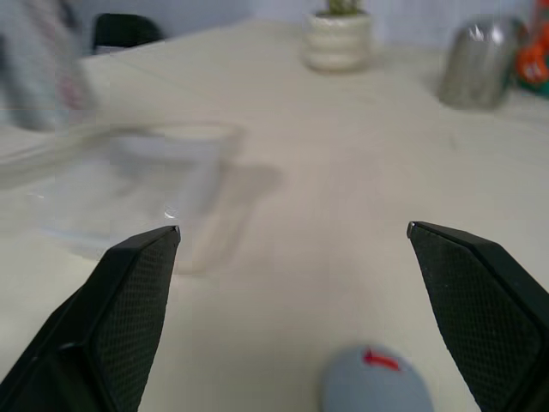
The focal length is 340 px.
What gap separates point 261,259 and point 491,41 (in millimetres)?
381

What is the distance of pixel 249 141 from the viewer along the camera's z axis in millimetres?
357

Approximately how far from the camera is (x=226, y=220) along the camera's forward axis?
0.263 m

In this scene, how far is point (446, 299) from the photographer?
0.272ft

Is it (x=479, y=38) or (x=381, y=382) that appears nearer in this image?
(x=381, y=382)

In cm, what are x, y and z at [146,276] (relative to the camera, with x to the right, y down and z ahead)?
(-2.8, 1.6, 7.6)

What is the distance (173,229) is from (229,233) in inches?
5.89

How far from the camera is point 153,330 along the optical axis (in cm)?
8.0

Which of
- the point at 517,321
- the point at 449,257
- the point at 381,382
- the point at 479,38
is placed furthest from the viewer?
the point at 479,38

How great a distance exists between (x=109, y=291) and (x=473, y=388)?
0.078 metres

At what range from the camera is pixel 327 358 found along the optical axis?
0.162m

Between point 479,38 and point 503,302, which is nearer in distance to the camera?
point 503,302

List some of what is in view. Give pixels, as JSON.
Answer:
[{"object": "grey lid", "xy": [375, 389]}]

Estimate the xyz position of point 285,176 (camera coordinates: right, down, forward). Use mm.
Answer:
(15, -26, 304)

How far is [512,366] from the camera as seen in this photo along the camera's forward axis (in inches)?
2.42

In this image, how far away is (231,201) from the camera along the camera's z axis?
280mm

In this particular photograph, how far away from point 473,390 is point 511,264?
0.028 metres

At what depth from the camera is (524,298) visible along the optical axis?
2.42 inches
